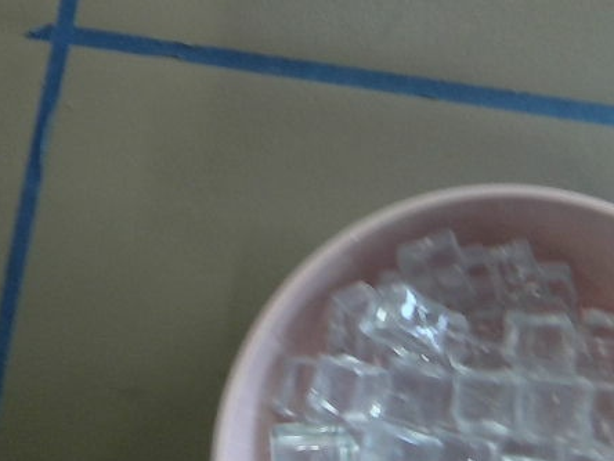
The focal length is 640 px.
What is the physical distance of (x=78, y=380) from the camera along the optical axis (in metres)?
0.32

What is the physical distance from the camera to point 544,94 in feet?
1.06

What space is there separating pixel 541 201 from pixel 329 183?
0.393 ft

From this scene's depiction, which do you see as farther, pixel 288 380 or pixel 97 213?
pixel 97 213

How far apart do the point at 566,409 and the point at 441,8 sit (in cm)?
19.5

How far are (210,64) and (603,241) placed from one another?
19.8cm

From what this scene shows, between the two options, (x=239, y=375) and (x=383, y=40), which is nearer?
(x=239, y=375)

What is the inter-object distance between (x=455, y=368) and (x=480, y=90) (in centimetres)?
14.1

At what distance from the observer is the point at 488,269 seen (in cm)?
27.3

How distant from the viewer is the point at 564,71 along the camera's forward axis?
32.2 centimetres

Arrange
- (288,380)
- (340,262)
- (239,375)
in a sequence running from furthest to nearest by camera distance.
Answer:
(288,380)
(340,262)
(239,375)

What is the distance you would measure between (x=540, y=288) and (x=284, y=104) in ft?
0.48

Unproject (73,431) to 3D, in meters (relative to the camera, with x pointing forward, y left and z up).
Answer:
(0.318, 0.116, -0.100)

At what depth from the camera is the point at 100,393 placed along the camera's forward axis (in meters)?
0.32

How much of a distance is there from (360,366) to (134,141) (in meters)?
0.16

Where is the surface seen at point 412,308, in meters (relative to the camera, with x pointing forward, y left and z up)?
(0.260, -0.042, -0.031)

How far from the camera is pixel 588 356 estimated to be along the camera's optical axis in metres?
0.27

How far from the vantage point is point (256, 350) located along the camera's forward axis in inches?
8.72

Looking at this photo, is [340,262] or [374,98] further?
[374,98]

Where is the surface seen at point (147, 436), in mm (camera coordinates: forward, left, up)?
(317, 79, -102)

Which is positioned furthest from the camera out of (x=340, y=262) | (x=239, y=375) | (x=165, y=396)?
(x=165, y=396)

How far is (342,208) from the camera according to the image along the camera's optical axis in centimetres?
32.1

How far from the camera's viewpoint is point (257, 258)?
320 millimetres
